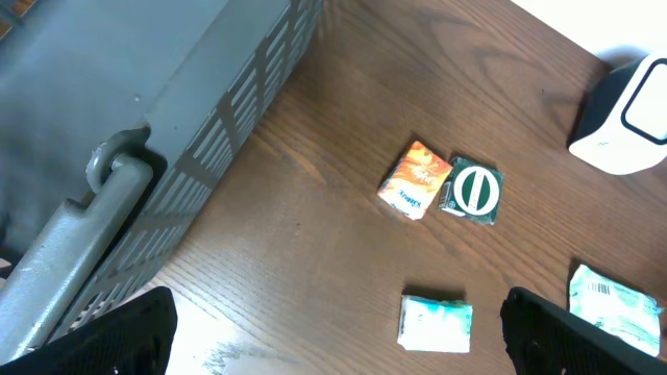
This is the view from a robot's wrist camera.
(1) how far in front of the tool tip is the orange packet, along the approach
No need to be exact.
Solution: 26 centimetres.
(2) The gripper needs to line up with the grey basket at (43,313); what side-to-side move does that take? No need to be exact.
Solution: Left 12 centimetres.
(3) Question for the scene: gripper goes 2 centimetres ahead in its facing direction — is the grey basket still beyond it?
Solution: Yes.
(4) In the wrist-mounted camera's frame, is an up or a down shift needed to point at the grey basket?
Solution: Down.
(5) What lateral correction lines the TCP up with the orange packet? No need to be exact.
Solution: Right 8 centimetres.
